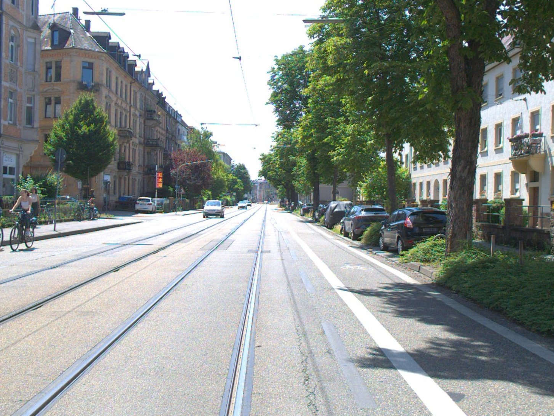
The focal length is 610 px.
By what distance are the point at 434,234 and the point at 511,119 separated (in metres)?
23.4

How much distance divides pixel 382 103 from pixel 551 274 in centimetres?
1575

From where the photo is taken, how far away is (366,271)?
14300mm

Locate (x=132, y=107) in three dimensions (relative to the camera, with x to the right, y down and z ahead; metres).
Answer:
(-18.07, -12.02, 76.51)

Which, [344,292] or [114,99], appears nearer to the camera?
[344,292]

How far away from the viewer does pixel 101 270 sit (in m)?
12.9

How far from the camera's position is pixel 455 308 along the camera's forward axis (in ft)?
30.6

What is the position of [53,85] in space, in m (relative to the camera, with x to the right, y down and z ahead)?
(-22.69, -11.81, 61.88)

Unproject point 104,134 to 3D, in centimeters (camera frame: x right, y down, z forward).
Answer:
(-1348, -544, 4770)

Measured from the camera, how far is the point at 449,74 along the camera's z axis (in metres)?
14.0

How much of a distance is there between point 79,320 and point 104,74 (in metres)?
59.7

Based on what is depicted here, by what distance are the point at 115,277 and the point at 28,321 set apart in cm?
432

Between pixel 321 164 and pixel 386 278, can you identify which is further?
pixel 321 164

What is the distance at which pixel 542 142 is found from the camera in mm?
33111

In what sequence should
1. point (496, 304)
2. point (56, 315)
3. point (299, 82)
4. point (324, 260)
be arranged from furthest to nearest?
point (299, 82) > point (324, 260) > point (496, 304) > point (56, 315)

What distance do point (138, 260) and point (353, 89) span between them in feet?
40.6

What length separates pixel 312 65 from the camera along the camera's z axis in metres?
25.9

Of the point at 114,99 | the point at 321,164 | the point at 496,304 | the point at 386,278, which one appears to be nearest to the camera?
the point at 496,304

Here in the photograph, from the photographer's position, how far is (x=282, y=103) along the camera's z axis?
174ft

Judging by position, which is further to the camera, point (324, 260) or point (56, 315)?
point (324, 260)

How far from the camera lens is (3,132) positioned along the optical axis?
3949cm

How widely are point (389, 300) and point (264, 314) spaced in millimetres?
2529

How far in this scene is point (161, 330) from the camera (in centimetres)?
712
